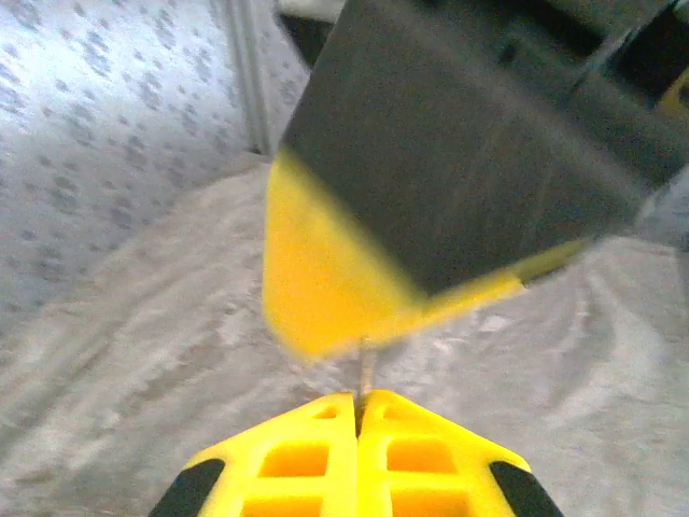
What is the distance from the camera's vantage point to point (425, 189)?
61 millimetres

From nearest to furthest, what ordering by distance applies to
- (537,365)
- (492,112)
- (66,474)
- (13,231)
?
(492,112) → (66,474) → (537,365) → (13,231)

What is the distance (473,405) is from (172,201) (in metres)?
0.532

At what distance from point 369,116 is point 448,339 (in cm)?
42.4

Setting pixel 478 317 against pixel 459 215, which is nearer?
pixel 459 215

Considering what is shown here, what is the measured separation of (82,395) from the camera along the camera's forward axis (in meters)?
0.417

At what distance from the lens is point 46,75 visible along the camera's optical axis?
46.1cm

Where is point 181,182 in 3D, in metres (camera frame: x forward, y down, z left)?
(0.679, -0.124, 0.272)

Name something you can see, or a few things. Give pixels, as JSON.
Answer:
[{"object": "key", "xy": [365, 373]}]

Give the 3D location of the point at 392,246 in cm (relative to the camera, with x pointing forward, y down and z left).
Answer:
(6.2, -0.2, -0.6)

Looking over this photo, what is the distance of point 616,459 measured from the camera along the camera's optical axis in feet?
1.186

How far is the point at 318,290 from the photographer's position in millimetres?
73

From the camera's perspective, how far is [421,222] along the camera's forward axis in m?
0.061

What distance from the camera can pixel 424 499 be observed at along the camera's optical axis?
0.059 m

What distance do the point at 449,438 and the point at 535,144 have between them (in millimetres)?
48

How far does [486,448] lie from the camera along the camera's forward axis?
0.222ft

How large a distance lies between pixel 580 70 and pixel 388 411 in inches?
2.61

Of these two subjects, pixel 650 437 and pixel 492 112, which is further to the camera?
pixel 650 437
